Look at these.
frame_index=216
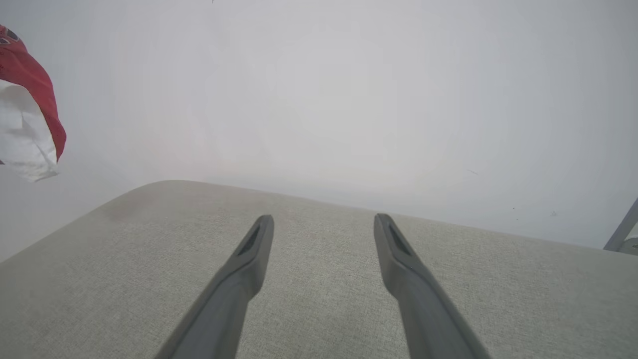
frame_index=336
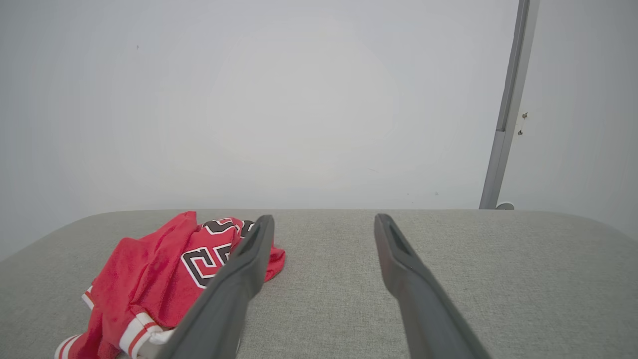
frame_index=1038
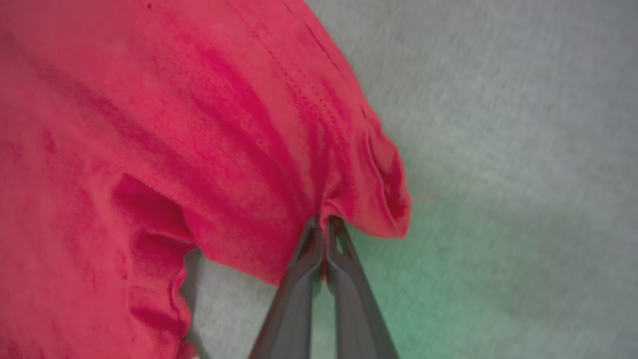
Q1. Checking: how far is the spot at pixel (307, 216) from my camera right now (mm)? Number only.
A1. 104

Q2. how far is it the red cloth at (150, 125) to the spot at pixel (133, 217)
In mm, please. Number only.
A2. 39

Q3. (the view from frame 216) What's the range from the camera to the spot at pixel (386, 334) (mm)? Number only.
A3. 221

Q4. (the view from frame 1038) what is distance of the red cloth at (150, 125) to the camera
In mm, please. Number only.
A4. 104

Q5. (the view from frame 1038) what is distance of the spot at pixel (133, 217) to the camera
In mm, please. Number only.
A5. 101

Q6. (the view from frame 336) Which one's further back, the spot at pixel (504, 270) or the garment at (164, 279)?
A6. spot at pixel (504, 270)

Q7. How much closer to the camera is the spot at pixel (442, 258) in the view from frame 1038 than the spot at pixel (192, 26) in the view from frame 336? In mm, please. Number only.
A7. 413

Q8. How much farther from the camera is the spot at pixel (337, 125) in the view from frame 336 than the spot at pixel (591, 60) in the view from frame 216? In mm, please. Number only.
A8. 241

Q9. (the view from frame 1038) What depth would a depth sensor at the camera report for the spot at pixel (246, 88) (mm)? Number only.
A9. 102

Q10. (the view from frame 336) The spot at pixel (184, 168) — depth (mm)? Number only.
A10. 668

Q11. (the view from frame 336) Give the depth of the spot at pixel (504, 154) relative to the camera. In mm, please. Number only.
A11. 602

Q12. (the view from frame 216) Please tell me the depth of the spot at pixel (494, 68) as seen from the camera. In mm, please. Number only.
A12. 376

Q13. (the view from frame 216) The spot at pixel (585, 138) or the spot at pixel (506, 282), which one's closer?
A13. spot at pixel (506, 282)

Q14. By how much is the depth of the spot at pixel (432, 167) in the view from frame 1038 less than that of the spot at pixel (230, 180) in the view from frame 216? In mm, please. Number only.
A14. 579

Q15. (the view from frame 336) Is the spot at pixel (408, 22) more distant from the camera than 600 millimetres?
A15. no

